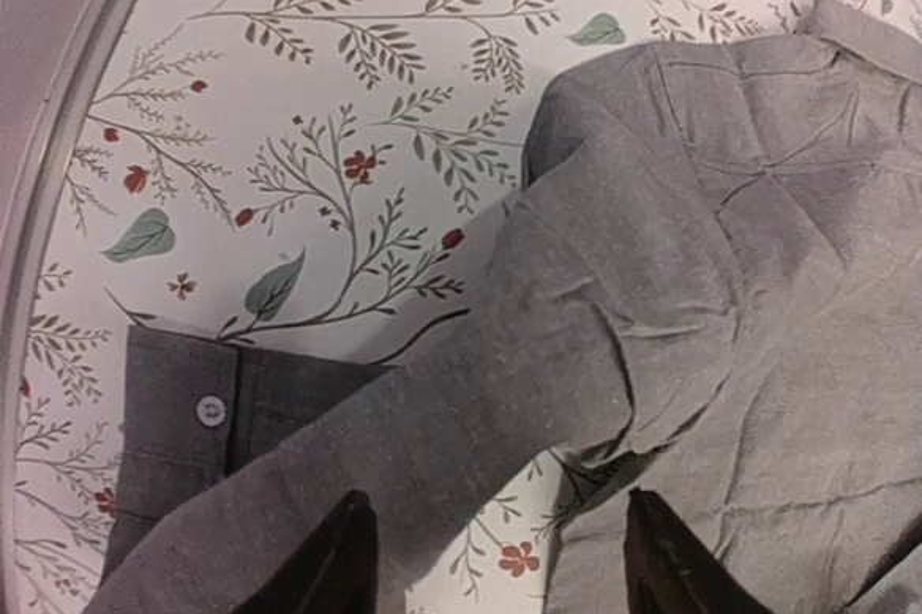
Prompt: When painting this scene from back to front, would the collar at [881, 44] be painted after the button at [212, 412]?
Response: no

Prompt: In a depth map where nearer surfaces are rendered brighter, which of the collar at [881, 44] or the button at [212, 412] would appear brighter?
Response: the button

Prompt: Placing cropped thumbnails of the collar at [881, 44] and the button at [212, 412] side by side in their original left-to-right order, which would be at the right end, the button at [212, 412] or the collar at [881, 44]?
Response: the collar

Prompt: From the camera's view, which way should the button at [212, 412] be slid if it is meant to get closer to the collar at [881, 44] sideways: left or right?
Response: right

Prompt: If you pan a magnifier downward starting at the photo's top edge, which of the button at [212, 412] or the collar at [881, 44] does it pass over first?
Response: the collar

